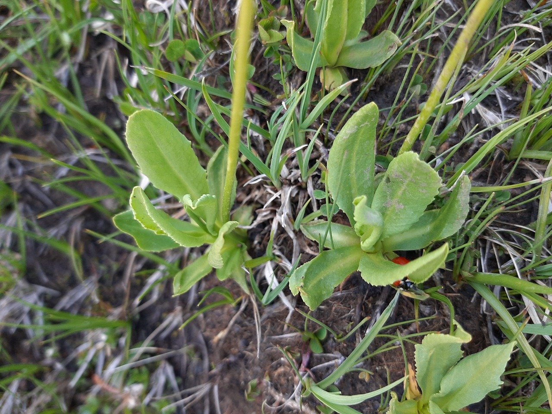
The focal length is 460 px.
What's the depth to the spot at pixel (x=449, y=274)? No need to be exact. 214 mm.
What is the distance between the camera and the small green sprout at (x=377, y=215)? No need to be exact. 174 mm.
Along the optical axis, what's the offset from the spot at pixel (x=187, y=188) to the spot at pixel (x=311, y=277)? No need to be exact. -30 mm.
